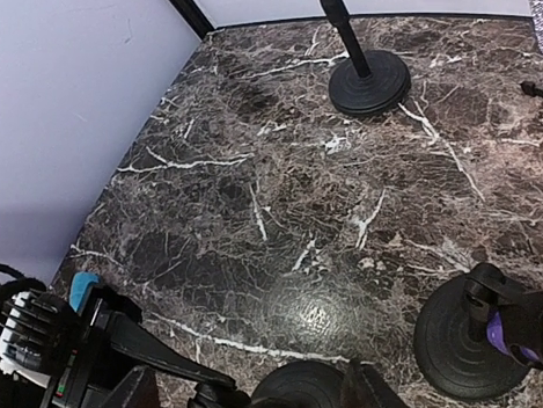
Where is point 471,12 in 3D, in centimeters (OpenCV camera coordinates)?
(29.5, -27.3, 48.0)

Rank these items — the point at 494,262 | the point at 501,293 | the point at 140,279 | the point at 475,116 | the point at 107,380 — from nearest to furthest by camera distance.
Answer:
the point at 501,293 → the point at 107,380 → the point at 494,262 → the point at 475,116 → the point at 140,279

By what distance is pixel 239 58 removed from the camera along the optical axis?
664 millimetres

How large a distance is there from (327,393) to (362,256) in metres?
0.137

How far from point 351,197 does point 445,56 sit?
0.231 metres

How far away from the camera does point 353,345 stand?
0.346 m

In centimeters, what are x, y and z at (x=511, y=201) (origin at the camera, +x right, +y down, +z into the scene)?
(23.2, 0.0, 33.6)

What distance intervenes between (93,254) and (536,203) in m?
0.605

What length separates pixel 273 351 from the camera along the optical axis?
1.241ft

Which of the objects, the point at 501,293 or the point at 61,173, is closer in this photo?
the point at 501,293

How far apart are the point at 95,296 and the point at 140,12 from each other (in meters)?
0.656

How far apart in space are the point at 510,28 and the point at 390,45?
6.79 inches

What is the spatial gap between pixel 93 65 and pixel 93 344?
59.4 cm

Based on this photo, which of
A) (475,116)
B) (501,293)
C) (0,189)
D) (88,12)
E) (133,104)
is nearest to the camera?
(501,293)

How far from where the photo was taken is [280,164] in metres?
0.496

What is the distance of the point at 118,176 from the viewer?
66.0 cm

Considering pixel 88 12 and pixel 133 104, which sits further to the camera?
pixel 133 104

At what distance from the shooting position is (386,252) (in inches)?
14.84

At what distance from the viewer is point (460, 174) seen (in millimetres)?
376

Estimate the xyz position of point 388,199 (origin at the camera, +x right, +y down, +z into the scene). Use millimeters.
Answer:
(122, -4, 403)

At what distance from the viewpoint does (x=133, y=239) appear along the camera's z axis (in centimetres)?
56.0

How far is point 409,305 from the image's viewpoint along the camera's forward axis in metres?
0.340
